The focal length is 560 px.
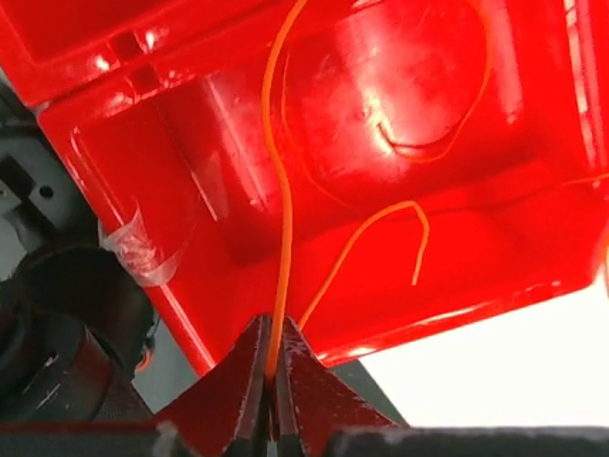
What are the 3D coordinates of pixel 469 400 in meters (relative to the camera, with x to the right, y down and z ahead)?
(0.092, 0.097, 0.310)

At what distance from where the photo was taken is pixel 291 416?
7.8cm

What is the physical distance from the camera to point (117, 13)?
209mm

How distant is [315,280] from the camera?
227 millimetres

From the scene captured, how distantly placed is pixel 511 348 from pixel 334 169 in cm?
14.0

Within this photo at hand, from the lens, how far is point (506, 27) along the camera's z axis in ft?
0.716

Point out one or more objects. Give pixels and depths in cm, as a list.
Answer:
- red bin [388, 124]: 23.4 cm

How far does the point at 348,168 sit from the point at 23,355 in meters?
0.148

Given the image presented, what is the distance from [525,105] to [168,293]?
6.23 inches

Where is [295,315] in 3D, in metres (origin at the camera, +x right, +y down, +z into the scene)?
(-0.003, 0.034, 0.214)

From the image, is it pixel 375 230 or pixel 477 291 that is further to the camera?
pixel 375 230

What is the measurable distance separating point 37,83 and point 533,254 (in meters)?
0.165

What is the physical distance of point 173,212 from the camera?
0.675ft

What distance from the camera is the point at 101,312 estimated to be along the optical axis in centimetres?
21.1

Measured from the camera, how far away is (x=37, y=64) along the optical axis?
0.145m

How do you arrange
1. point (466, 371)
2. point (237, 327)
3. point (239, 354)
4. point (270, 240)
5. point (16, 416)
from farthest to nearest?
1. point (466, 371)
2. point (270, 240)
3. point (237, 327)
4. point (16, 416)
5. point (239, 354)

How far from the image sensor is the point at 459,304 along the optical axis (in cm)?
18.8

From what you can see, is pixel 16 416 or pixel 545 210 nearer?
pixel 16 416
